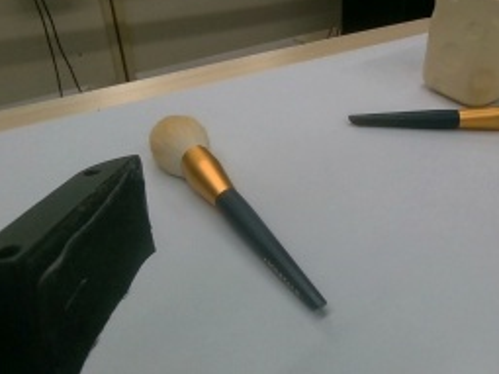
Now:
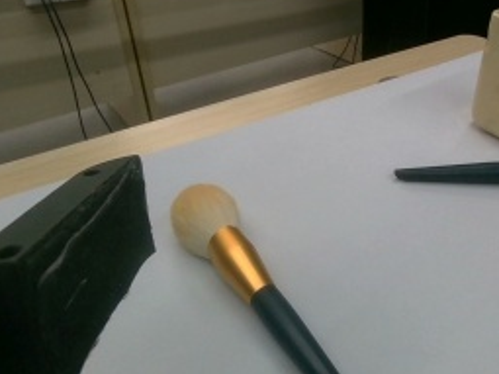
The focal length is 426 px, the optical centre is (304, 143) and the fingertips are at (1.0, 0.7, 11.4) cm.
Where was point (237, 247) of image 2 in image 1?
[205, 161]
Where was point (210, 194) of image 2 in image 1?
[183, 121]
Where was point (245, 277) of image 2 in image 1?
[210, 182]
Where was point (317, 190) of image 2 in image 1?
[281, 131]
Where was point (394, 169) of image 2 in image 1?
[348, 115]
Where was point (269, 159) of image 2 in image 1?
[239, 107]
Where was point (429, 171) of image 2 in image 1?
[377, 116]
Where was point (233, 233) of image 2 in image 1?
[202, 151]
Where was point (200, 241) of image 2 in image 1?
[174, 158]
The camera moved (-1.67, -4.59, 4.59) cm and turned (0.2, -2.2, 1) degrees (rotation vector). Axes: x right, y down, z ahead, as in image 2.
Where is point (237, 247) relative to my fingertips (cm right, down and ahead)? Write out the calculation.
Match in image 1: (205, 161)
Lens distortion: small
Corrected for the turn = (205, 161) rotated by (-0.2, 2.2, -1) degrees = (222, 164)
Shift in y = 164 - 247 = -83 px
Pixels from centre = 164 - 143 = 21 px
Depth = (focal length · move down - pixels from centre · move ahead) / shift = (426 · (-4.59) - 21 · 4.59) / (-83) = (-1955.34 - 96.39) / (-83) = -2051.73 / (-83) = 24.7 cm
Right of the camera = (x - centre x) · depth / focal length = (237 - 304) · 24.7 / 426 = -3.9 cm
Down from the camera = (y - centre y) · depth / focal length = (247 - 143) · 24.7 / 426 = 6.0 cm
Offset = (right, down, depth) - fingertips = (-3.9, 6.0, 24.7) - (1.0, 0.7, 11.4) = (-4.9, 5.3, 13.3) cm
Between the fingers? no
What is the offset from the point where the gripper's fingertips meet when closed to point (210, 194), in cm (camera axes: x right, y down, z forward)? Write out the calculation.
Match in image 1: (183, 121)
Lens distortion: small
Corrected for the turn = (183, 121) rotated by (-0.2, 2.2, -1) degrees = (200, 125)
Shift in y = 125 - 194 = -69 px
Pixels from centre = 125 - 143 = -18 px
Depth = (focal length · move down - pixels from centre · move ahead) / shift = (426 · (-4.59) - (-18) · 4.59) / (-69) = (-1955.34 - (-82.62)) / (-69) = -1872.72 / (-69) = 27.1 cm
Right of the camera = (x - centre x) · depth / focal length = (210 - 304) · 27.1 / 426 = -6.0 cm
Down from the camera = (y - centre y) · depth / focal length = (194 - 143) · 27.1 / 426 = 3.2 cm
Offset = (right, down, depth) - fingertips = (-6.0, 3.2, 27.1) - (1.0, 0.7, 11.4) = (-7.0, 2.5, 15.7) cm
Between the fingers? no
